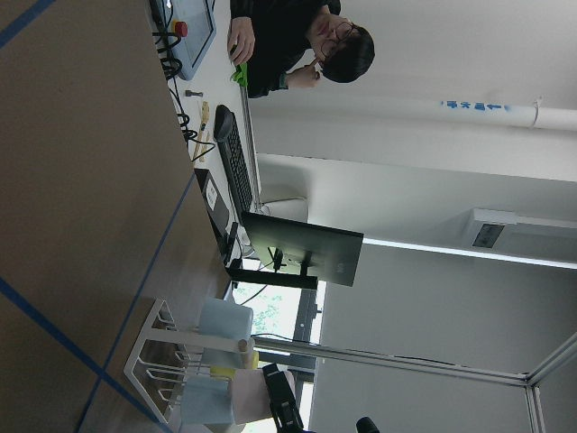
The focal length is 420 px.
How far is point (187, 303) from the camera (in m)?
0.859
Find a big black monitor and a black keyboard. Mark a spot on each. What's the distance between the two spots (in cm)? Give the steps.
Big black monitor: at (295, 248), depth ≈ 118.7 cm
Black keyboard: at (227, 137), depth ≈ 126.1 cm
Difference across the image ≈ 38.6 cm
Depth difference = 126.1 − 118.7 = 7.4 cm
Distance = √(difference across the image² + depth difference²) = √(38.6² + 7.4²) = 39.3 cm
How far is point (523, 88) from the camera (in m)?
2.617
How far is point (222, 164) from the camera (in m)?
1.304
